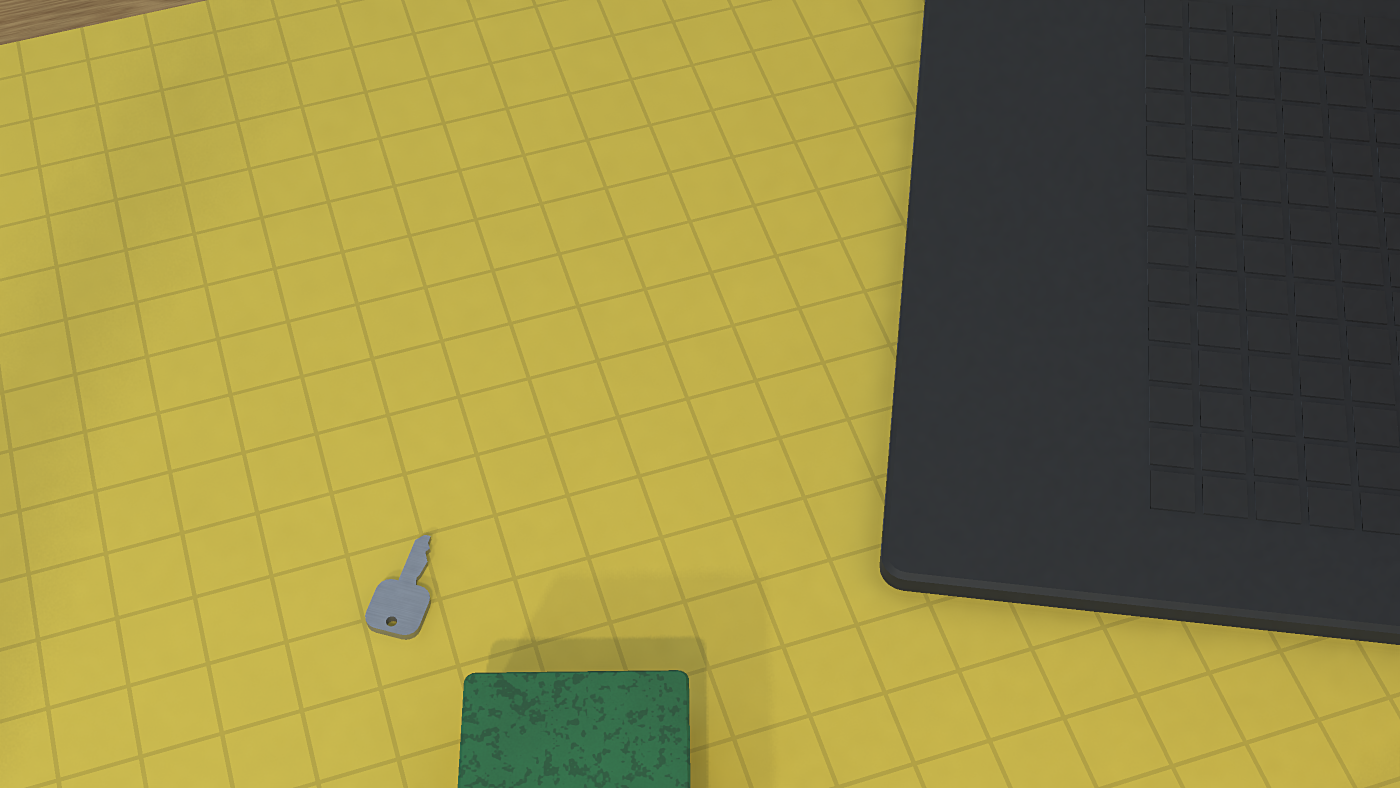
[INFO] the key @ column 402, row 598 depth (from camera) (inches): 27
[INFO] the spot at pixel column 141, row 130 observed depth (inches): 32
[INFO] camera-to-laptop @ column 1154, row 313 distance (inches): 29
[INFO] the spot at pixel column 187, row 17 to the spot at pixel column 1392, row 563 depth separation (inches): 7
[INFO] the spot at pixel column 1200, row 303 depth estimate (inches): 30
[INFO] range to the spot at pixel column 559, row 589 (inches): 27
